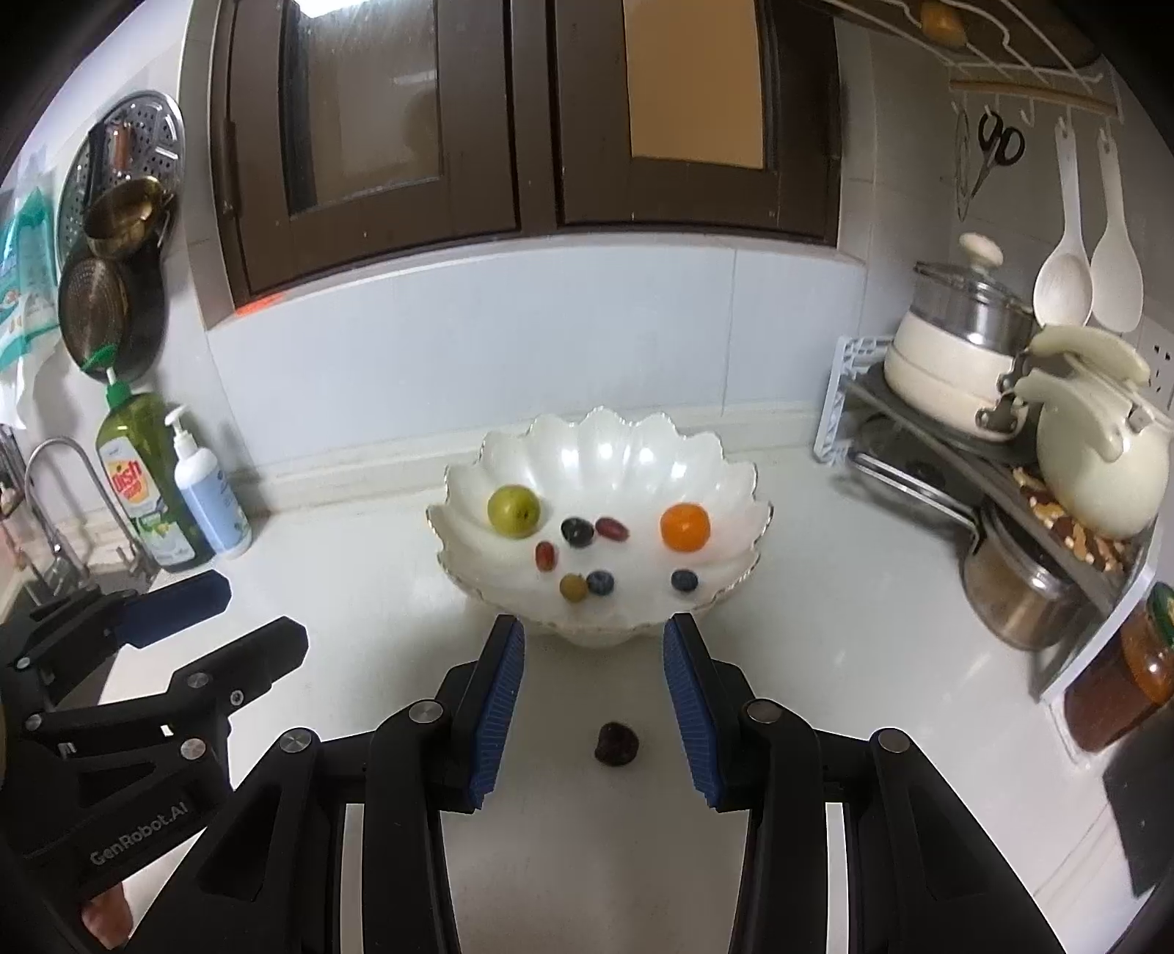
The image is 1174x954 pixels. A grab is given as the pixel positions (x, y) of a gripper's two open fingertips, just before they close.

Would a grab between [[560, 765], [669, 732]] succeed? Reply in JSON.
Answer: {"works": true}

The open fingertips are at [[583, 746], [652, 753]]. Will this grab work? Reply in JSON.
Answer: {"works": true}

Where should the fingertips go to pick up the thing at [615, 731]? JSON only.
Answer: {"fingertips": [[580, 749], [652, 749]]}

